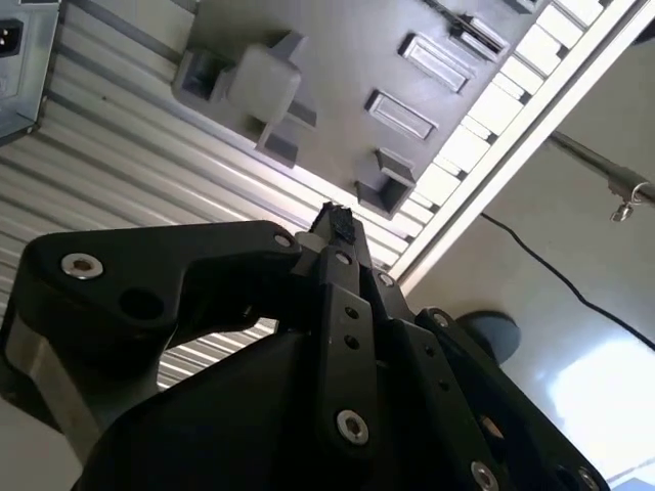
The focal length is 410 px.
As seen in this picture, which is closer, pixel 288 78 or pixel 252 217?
pixel 288 78

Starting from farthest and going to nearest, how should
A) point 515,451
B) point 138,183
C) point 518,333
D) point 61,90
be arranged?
point 518,333, point 138,183, point 61,90, point 515,451

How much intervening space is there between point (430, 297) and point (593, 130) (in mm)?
708

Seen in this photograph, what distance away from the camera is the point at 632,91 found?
42.29 inches

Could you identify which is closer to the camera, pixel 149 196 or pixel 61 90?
pixel 61 90

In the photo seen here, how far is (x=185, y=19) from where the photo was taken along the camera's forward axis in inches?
11.74

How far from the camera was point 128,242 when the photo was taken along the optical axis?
0.260 feet

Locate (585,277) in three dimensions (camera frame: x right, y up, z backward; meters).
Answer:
(0.920, -0.117, -1.423)

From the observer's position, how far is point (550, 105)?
335mm

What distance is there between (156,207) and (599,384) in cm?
201.4

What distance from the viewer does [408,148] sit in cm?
34.3

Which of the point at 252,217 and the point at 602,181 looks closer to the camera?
the point at 252,217

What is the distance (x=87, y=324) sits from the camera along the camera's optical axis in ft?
0.208

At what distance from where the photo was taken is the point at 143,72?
31.7 cm

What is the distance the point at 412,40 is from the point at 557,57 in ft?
0.390

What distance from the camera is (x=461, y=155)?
0.355 m

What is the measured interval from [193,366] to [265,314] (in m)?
0.430

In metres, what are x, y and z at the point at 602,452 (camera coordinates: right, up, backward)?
(1.382, -1.043, -2.008)

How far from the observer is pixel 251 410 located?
0.066 meters

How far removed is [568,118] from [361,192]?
3.435 ft

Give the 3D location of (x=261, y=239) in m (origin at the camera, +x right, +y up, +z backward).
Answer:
(-0.017, 0.001, -0.103)

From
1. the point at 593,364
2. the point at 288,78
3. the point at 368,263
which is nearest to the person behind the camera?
the point at 368,263

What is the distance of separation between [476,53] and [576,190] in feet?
3.756
